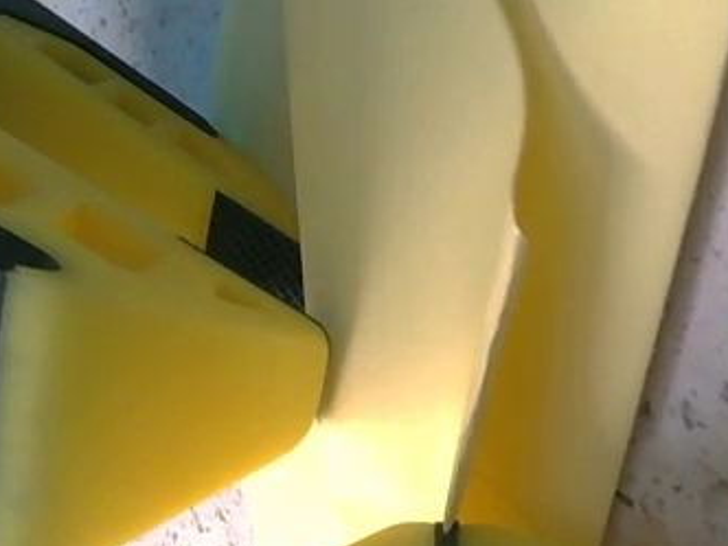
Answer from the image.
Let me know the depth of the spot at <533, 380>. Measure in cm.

The camera sees the spot at <533, 380> at a depth of 9.4 cm.

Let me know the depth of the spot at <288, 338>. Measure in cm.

The camera sees the spot at <288, 338> at a depth of 9.7 cm.

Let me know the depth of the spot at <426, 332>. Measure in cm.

The camera sees the spot at <426, 332> at a depth of 10.4 cm.

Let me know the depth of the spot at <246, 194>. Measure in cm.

The camera sees the spot at <246, 194> at a depth of 12.5 cm.

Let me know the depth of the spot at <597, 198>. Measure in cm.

The camera sees the spot at <597, 198> at a depth of 8.7 cm.

